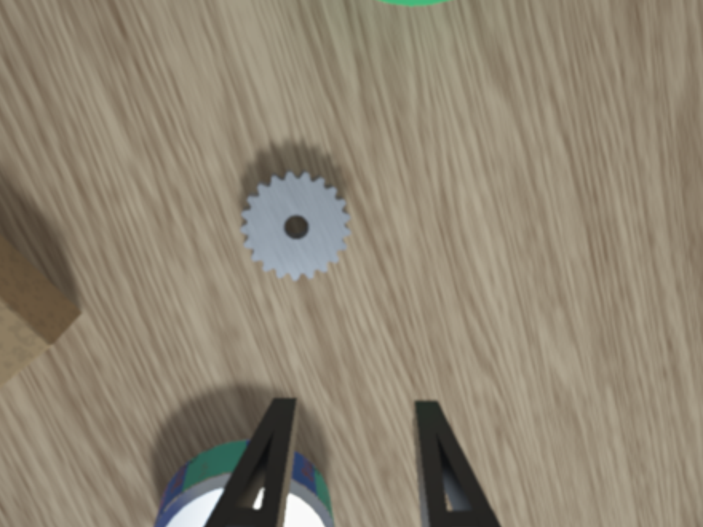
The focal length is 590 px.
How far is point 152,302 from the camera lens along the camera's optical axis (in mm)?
268

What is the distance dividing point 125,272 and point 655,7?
0.267 meters

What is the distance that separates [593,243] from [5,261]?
0.265 metres

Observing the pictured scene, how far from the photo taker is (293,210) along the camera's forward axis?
252mm

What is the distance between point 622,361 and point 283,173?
20.2 cm

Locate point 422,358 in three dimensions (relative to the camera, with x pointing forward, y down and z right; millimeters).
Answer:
(293, 48, 36)

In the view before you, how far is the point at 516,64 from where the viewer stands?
10.32 inches

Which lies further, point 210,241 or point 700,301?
point 700,301

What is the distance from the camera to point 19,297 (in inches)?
9.13

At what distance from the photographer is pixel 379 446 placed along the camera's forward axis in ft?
0.992

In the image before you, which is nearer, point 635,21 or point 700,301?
point 635,21

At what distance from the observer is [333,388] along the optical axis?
29.1 centimetres

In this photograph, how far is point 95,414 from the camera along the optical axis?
0.912ft

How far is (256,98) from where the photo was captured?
25.2cm

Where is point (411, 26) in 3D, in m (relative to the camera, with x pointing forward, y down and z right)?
(0.252, -0.102, 0.026)

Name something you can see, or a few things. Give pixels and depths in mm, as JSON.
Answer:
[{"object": "can", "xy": [205, 487], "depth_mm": 258}, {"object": "gear", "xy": [302, 243], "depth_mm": 256}]

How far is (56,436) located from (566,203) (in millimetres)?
266
